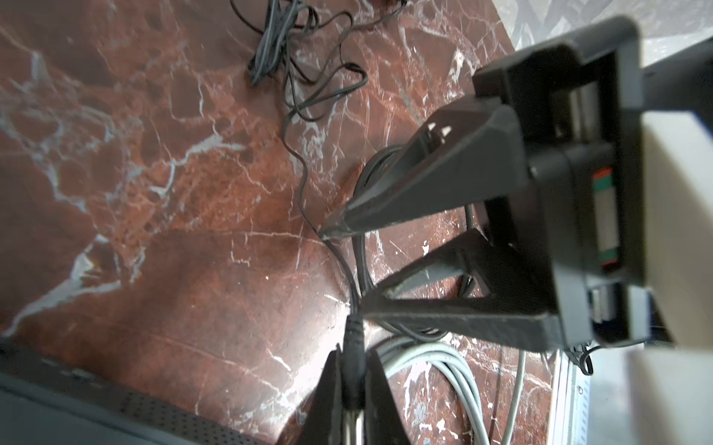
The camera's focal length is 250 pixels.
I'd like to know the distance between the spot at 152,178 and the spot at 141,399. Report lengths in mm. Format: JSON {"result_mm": 94}
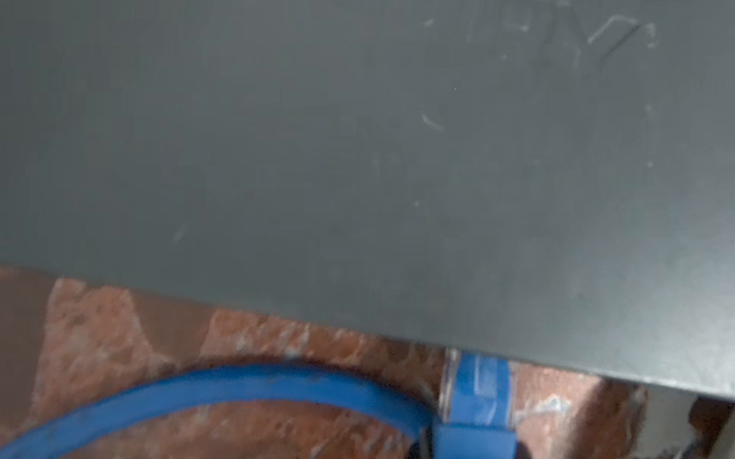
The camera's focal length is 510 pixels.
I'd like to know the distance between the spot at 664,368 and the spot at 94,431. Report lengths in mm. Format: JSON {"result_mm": 100}
